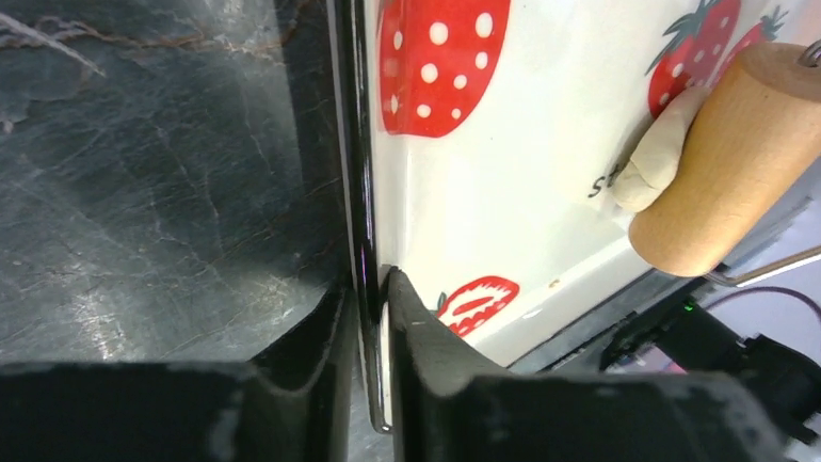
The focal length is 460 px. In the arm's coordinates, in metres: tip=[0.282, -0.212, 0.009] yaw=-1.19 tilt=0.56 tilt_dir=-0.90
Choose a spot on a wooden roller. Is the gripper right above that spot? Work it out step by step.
Wooden roller: pixel (753, 137)
Going straight down, the gripper lands at: (370, 281)
Offset right in the picture ≈ 0.141 m
Offset up in the picture ≈ 0.027 m
Picture right, in the arm's axes = (cos(yaw), sin(yaw)) = (cos(-1.19), sin(-1.19)) = (0.372, -0.928)
Picture up, in the arm's axes = (-sin(yaw), cos(yaw)) = (0.928, 0.372)
Move = offset right × picture right + offset up × picture up = 0.141 × (0.372, -0.928) + 0.027 × (0.928, 0.372) = (0.078, -0.121) m
New position = tip + move = (0.282, -0.212) + (0.078, -0.121) = (0.360, -0.333) m
Distance to move = √(0.078² + (-0.121)²) = 0.144 m
Lined up (within 0.02 m)? 0.144 ≥ 0.02, so no
